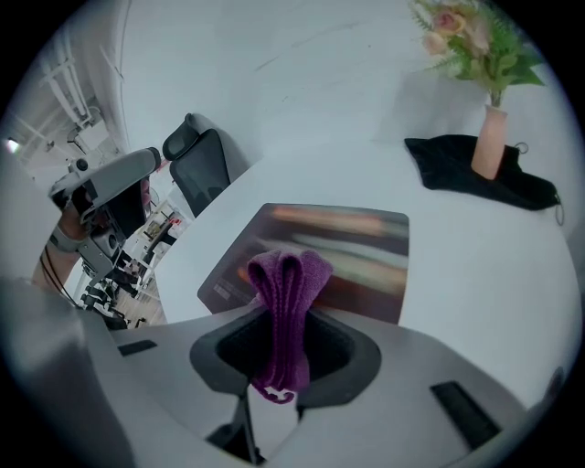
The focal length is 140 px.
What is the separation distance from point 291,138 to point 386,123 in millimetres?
313

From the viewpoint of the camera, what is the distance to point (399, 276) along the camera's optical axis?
0.106 meters

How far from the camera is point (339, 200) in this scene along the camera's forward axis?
20.5 centimetres

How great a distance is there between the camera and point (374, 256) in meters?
0.128

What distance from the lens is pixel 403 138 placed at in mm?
266

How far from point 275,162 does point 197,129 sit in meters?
0.599

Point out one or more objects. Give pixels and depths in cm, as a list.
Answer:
- folded purple cloth (284, 292): 9.4 cm

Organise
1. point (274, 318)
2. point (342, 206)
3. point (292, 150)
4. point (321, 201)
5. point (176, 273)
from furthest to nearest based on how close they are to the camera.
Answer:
point (292, 150)
point (176, 273)
point (321, 201)
point (342, 206)
point (274, 318)

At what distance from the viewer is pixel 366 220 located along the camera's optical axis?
16.0 centimetres

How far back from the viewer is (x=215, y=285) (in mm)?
181

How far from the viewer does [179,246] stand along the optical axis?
0.323 metres

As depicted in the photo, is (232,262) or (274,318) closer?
(274,318)

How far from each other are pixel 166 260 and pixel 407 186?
0.571m

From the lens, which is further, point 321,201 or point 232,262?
point 321,201

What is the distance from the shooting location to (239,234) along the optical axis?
23.8 centimetres

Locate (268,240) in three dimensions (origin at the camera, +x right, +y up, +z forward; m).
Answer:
(-0.034, -0.009, 0.198)

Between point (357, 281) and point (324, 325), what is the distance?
6.4 centimetres

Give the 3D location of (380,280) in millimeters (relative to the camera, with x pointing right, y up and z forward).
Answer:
(82, -42, 112)
